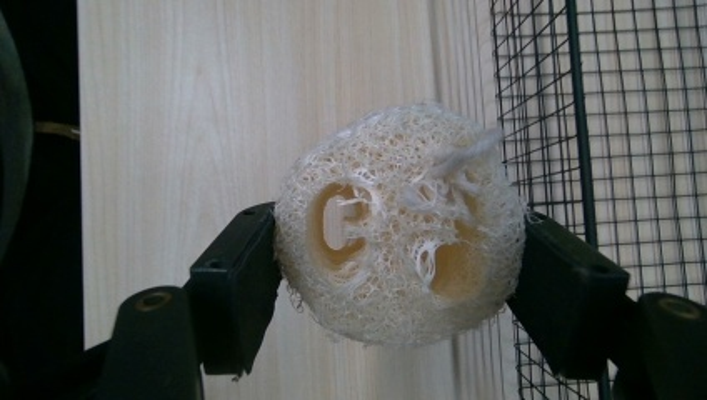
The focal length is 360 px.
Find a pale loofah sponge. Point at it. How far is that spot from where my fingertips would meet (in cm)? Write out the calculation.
Where the fingertips would meet: pixel (381, 220), depth: about 11.2 cm
Pale loofah sponge: pixel (401, 209), depth: about 7.4 cm
Ahead = object depth - fingertip depth = 7.4 - 11.2 = -3.8 cm
Right of the fingertips: about 0.1 cm
Down from the fingertips: about -0.5 cm
Total distance = sqrt(ahead^2 + right^2 + down^2) = sqrt((-3.8)^2 + 0.1^2 + (-0.5)^2) = 3.8 cm
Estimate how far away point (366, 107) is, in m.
0.215
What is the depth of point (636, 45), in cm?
22.2
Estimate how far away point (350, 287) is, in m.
0.077
